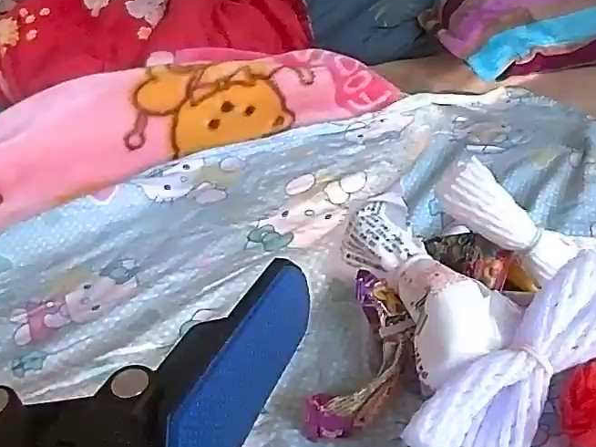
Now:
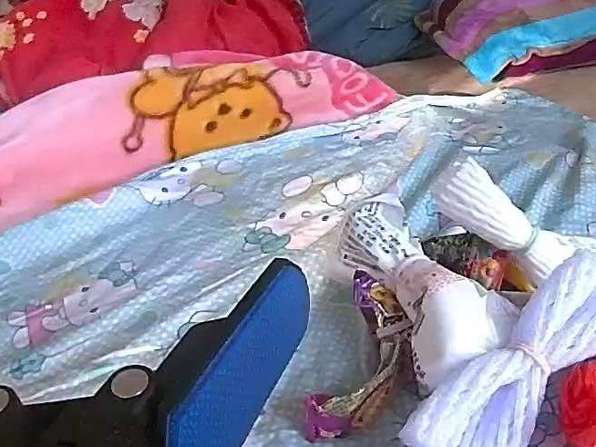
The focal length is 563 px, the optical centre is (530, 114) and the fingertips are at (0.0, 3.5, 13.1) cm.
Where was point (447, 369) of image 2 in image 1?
[450, 370]
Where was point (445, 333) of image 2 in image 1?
[448, 334]
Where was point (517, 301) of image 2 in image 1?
[520, 301]
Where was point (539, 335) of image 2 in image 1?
[543, 335]
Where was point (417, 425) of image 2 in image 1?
[420, 426]
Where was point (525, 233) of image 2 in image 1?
[528, 234]
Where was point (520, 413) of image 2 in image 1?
[523, 414]
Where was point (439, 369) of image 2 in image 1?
[442, 369]
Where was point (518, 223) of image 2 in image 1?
[521, 223]
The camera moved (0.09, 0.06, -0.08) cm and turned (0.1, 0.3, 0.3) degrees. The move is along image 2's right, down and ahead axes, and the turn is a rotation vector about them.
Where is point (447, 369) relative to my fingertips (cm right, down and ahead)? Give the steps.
Match in image 1: (450, 370)
Lens distortion: too large to triangulate
Depth ≈ 26.8 cm
Right of the camera ≈ -4.3 cm
Down from the camera ≈ 13.2 cm
From the fingertips = (right, down, depth) − fingertips = (-4.3, 13.2, 26.8) − (0.0, 3.5, 13.1) = (-4.3, 9.7, 13.7) cm
Would closing now pinch that exact spot? no
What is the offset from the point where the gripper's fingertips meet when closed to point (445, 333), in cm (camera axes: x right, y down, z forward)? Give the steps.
Match in image 1: (448, 334)
Lens distortion: too large to triangulate
Depth ≈ 28.0 cm
Right of the camera ≈ -4.5 cm
Down from the camera ≈ 11.6 cm
From the fingertips = (right, down, depth) − fingertips = (-4.5, 11.6, 28.0) − (0.0, 3.5, 13.1) = (-4.5, 8.1, 14.9) cm
Would closing now pinch that exact spot? no
